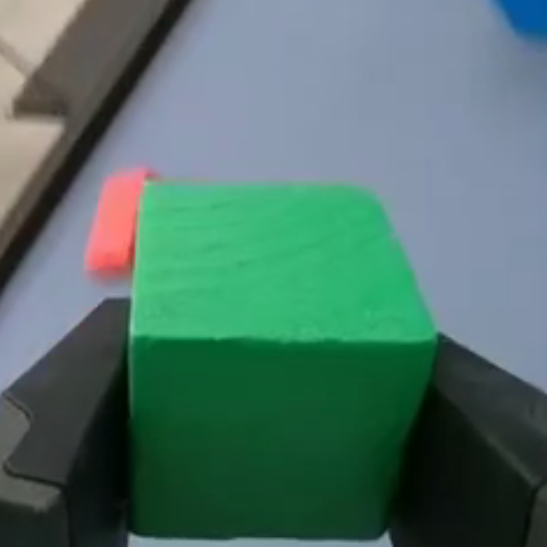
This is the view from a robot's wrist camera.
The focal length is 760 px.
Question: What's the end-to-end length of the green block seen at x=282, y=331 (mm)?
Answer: I'd put the green block seen at x=282, y=331 at 45 millimetres.

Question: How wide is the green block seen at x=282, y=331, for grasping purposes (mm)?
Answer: Looks like 31 millimetres.

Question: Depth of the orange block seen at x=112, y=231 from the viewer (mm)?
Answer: Roughly 445 millimetres.

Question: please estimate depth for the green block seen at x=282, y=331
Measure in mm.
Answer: 77 millimetres or so.

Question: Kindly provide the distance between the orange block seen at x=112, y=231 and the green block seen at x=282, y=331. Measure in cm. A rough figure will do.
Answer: I get 37 centimetres.

